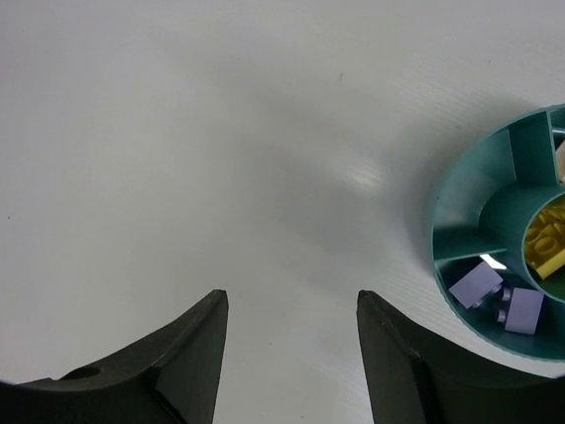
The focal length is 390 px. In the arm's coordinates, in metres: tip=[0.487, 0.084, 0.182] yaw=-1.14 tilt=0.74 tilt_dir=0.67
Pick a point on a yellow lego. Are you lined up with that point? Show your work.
Yellow lego: pixel (552, 245)
Going straight down, the gripper lands at: (341, 236)
Offset right in the image: about 0.137 m
Offset up in the image: about 0.006 m (measured parallel to the ground, though from here the point appears below the landing spot)
Image right, in the arm's axes = (cos(yaw), sin(yaw)) = (cos(-1.14), sin(-1.14)) = (0.418, -0.909)
Image up, in the arm's axes = (-sin(yaw), cos(yaw)) = (0.909, 0.418)
Move = offset right * image right + offset up * image up = 0.137 * (0.418, -0.909) + 0.006 * (0.909, 0.418) = (0.063, -0.122) m
New position = tip + move = (0.487, 0.084) + (0.063, -0.122) = (0.550, -0.038) m
Distance to move = sqrt(0.063^2 + (-0.122)^2) = 0.137 m
Lined up (within 0.02 m)? 0.137 >= 0.02, so no
